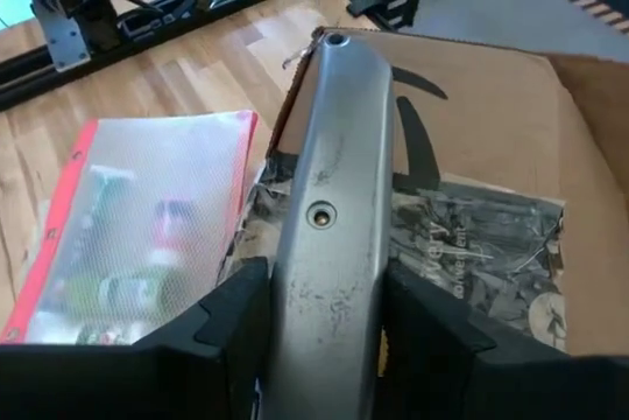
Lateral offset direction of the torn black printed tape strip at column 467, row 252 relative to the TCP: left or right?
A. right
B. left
A
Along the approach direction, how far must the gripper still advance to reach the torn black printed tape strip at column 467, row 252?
1.6 cm.
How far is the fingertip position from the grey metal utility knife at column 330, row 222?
1.9 cm.
